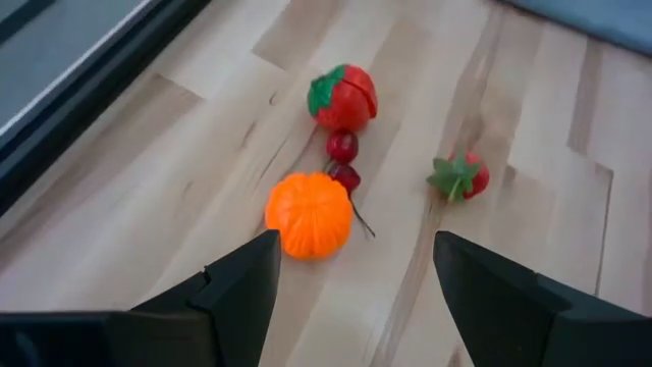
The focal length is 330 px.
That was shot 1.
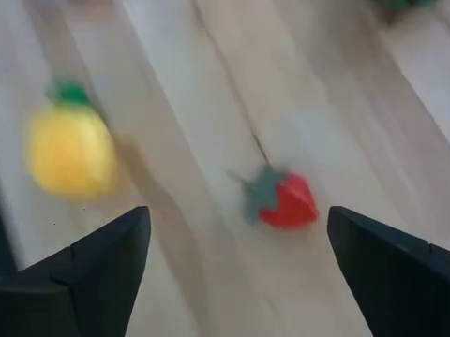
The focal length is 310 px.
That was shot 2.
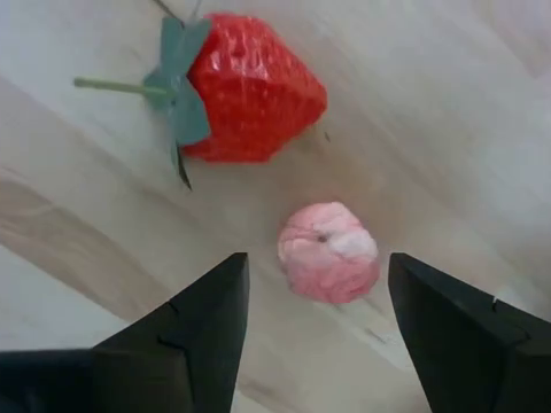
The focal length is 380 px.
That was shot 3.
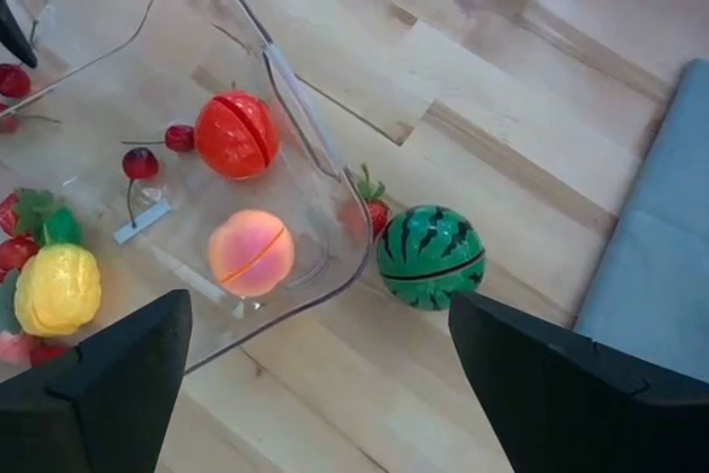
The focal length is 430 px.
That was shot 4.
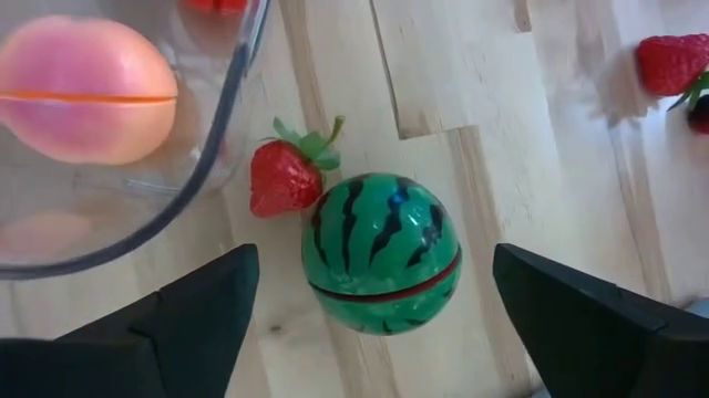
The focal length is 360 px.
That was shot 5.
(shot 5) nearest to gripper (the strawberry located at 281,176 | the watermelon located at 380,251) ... The watermelon
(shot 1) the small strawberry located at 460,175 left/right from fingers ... Right by 8 cm
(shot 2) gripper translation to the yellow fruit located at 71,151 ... Left by 9 cm; up by 1 cm; forward by 6 cm
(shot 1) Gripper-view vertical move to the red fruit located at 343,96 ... Up
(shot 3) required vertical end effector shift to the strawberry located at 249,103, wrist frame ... Up by 5 cm
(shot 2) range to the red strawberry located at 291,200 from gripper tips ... 5 cm
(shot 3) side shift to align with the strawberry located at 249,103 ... Left by 2 cm
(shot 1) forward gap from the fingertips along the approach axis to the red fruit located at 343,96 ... 12 cm
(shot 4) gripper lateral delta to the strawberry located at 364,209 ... Right by 4 cm
